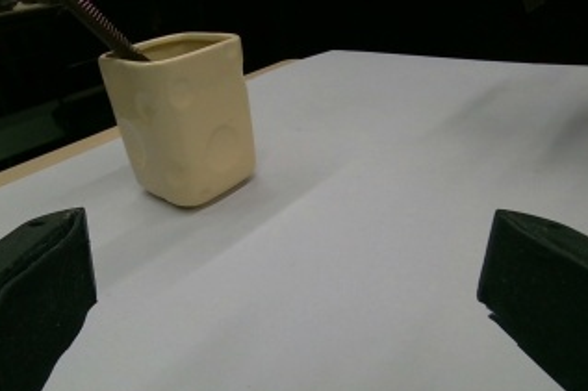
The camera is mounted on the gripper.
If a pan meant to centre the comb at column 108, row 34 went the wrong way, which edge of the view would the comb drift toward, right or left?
left

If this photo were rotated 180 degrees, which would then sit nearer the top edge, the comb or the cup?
the cup

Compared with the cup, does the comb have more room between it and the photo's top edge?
no

